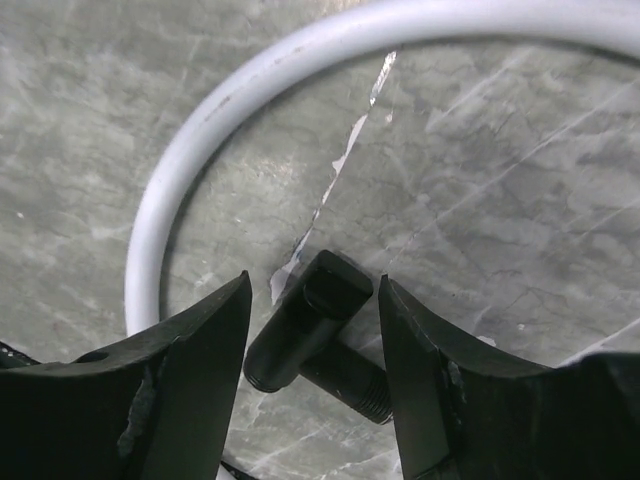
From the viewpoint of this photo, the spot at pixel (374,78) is 13.5 cm away.
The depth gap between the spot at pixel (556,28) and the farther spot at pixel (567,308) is 2.8 cm.
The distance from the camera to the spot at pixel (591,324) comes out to 14.9 cm.
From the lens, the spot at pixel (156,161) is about 16.0 cm away.
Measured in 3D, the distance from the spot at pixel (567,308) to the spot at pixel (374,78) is 11.2 cm.
